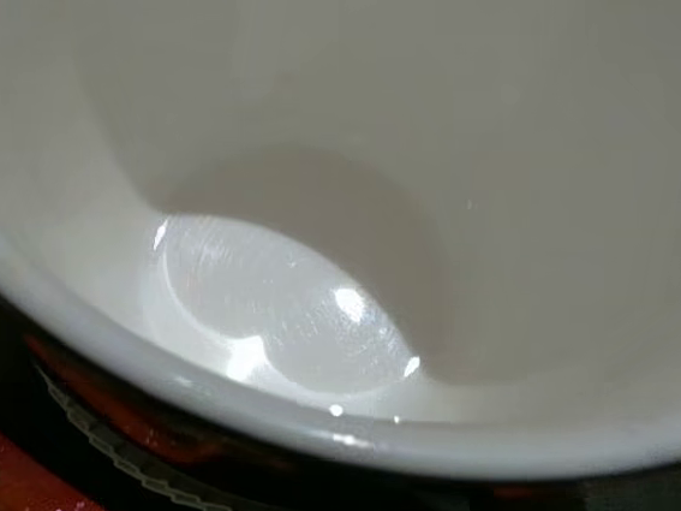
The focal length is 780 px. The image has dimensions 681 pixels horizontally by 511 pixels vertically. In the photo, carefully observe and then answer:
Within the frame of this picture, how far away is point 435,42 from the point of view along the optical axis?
11.9 centimetres

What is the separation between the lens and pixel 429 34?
0.12 meters

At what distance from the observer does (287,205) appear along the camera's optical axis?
13.4 cm

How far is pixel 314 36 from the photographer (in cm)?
12.1

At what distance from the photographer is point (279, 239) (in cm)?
13.4

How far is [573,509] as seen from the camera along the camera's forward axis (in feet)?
0.47

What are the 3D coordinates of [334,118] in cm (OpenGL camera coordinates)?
(-0.2, 2.3, -13.1)

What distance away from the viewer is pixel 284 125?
13.1 centimetres

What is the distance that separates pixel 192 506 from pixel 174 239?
4.3 cm

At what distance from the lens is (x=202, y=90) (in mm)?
120

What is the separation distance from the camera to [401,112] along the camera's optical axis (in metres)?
0.13

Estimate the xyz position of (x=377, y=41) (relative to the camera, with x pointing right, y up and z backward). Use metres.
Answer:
(0.005, 0.033, -0.121)

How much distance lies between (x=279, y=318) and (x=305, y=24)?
4.8 cm

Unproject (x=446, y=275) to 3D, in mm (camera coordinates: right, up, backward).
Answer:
(16, -3, -131)
